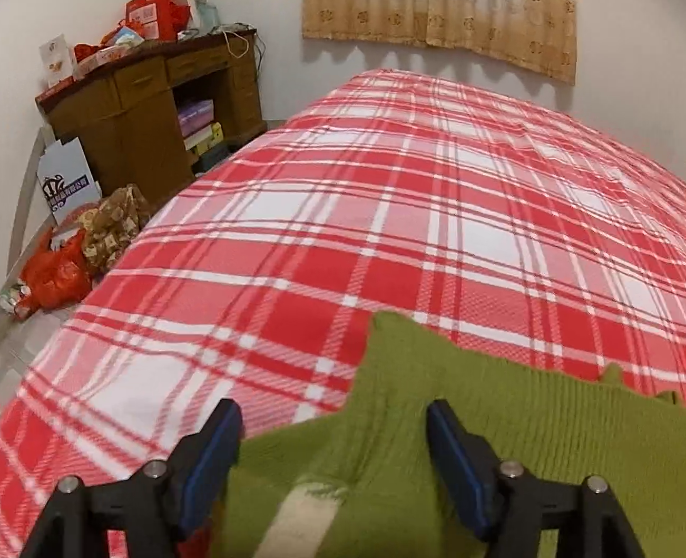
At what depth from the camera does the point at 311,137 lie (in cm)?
36.4

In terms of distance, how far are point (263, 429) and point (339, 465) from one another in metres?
0.04

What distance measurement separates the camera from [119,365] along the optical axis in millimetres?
135

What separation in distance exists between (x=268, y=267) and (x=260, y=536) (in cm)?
14.4

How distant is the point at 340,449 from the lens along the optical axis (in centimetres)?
9.5

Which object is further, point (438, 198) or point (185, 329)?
point (438, 198)

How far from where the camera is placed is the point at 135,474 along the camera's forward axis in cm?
5.9

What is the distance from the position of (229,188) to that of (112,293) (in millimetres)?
140

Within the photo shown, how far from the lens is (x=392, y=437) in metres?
0.10

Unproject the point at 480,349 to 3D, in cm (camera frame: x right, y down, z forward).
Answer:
(7.0, 3.4, 15.0)

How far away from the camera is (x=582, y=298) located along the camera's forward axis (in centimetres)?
18.5

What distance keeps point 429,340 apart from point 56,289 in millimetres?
1364

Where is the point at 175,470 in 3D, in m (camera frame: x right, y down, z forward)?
(-0.044, 0.049, 0.066)

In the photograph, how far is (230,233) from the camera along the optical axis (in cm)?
21.9

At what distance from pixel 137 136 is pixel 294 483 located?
1.36 meters

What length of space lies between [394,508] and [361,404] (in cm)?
3.9

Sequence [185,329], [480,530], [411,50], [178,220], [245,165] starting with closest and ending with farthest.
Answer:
1. [480,530]
2. [185,329]
3. [178,220]
4. [245,165]
5. [411,50]

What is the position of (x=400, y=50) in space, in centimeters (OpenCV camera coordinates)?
(33.2, -130.3, 147.6)

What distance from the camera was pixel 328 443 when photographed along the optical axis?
0.320 ft

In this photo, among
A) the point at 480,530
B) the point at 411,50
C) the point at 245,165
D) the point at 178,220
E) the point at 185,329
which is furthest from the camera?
the point at 411,50

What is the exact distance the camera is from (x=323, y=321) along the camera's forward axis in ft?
0.52

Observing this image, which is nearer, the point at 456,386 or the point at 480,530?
the point at 480,530
